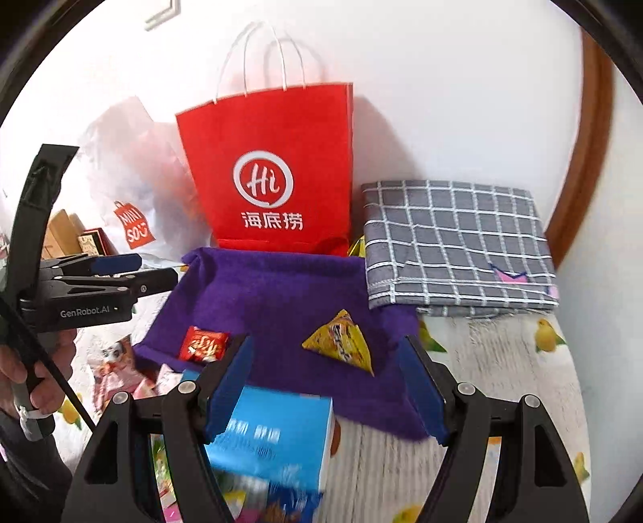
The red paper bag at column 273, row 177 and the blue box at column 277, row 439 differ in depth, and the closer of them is the blue box.
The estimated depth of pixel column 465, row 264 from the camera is 31.4 centimeters.
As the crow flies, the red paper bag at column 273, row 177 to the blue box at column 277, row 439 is 29.0 centimeters.
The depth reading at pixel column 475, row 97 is 26.6 centimeters.
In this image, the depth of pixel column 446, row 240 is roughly 34.3 centimeters.
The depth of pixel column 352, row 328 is 23.6 centimeters.
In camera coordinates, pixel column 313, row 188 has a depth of 30.4 centimeters.
